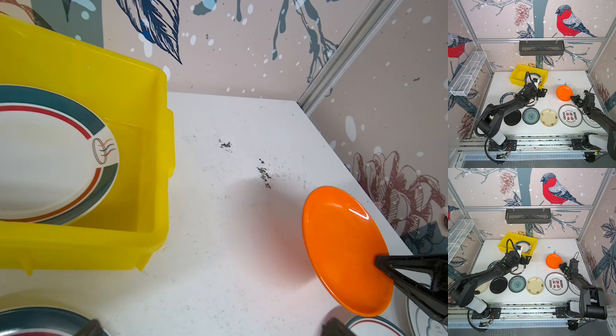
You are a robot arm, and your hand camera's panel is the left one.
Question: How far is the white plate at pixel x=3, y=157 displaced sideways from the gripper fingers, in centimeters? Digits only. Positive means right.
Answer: -22.4

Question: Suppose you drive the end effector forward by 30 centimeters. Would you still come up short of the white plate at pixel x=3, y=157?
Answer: No

